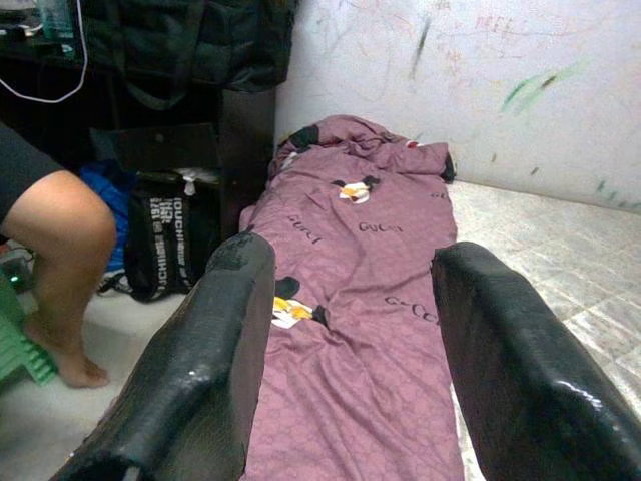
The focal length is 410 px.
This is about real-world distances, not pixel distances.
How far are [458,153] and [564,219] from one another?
34.3cm

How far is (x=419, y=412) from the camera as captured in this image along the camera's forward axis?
19.37 inches

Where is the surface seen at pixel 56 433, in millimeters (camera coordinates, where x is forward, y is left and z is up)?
(874, 560, -419)

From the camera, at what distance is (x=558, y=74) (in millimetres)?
1076

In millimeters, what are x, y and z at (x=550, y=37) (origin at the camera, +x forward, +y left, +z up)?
(1043, -592, 511)

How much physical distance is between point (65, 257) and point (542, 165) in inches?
47.81

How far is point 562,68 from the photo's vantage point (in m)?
1.068

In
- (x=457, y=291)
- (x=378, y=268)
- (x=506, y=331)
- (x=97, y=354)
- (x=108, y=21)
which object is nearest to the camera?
(x=506, y=331)

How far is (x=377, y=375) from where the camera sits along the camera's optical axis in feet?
1.753

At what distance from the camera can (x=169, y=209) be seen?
1.116 meters

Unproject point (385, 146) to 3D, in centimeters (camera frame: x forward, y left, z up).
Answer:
(118.2, -19.0, 26.1)

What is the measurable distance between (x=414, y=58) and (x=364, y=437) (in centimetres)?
101.3

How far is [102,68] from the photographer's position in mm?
900

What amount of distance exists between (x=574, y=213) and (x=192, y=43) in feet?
3.462

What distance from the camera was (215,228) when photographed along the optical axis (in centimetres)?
115.3

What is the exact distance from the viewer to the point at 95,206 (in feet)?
2.265

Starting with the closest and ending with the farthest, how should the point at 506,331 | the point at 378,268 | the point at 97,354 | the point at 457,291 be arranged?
1. the point at 506,331
2. the point at 457,291
3. the point at 378,268
4. the point at 97,354

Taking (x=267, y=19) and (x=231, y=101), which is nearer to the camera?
(x=267, y=19)

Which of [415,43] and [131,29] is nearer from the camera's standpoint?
[131,29]

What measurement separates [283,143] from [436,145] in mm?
453

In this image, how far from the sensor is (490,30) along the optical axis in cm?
106.6

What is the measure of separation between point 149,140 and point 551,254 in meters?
0.985
